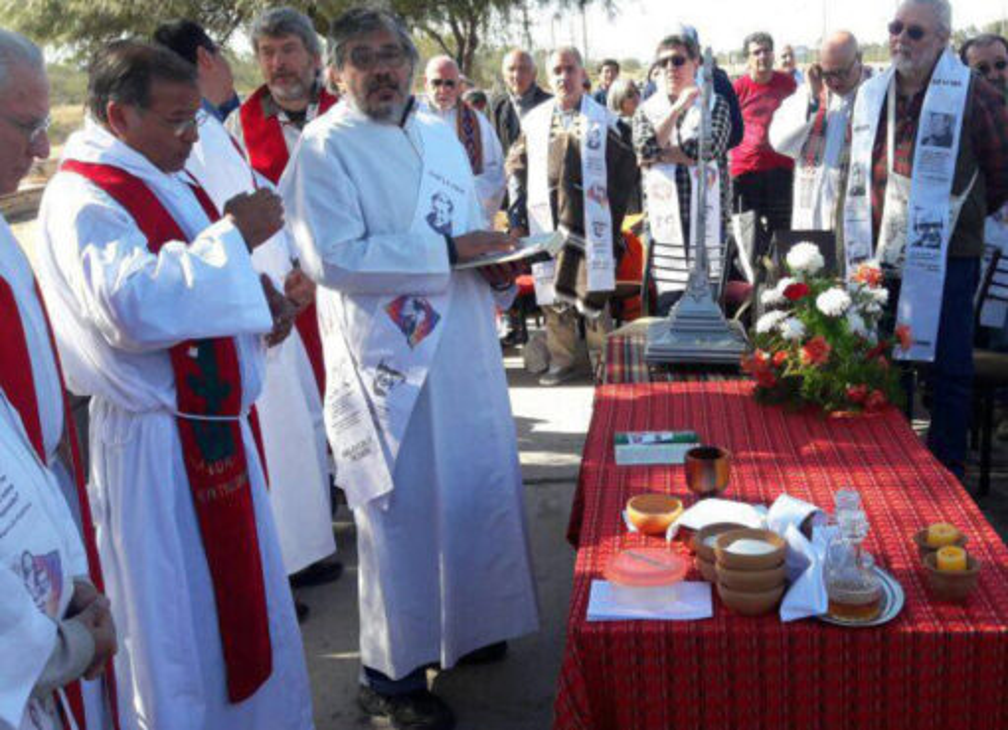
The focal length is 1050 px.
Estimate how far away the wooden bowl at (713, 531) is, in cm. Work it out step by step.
Opposite edges: (733, 522), (699, 558)
Real size ≈ 10.8 cm
Size in the image = √((733 − 699)² + (558 − 522)²) = 50 px
Distance = focal length × real size / size in the image = 1050 × 10.8 / 50 = 226.8 cm
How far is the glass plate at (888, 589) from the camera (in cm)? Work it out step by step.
Opposite edges: (828, 624), (888, 571)
Real size ≈ 16.0 cm
Size in the image = √((888 − 828)² + (624 − 571)²) = 80 px
Distance = focal length × real size / size in the image = 1050 × 16.0 / 80 = 210.0 cm
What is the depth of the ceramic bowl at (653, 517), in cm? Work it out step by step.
Opposite edges: (623, 512), (682, 512)
Real size ≈ 13.8 cm
Size in the image = 682 − 623 = 59 px
Distance = focal length × real size / size in the image = 1050 × 13.8 / 59 = 245.6 cm
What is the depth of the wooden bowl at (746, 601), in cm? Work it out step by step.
Opposite edges: (717, 595), (783, 595)
Real size ≈ 13.1 cm
Size in the image = 783 − 717 = 66 px
Distance = focal length × real size / size in the image = 1050 × 13.1 / 66 = 208.4 cm
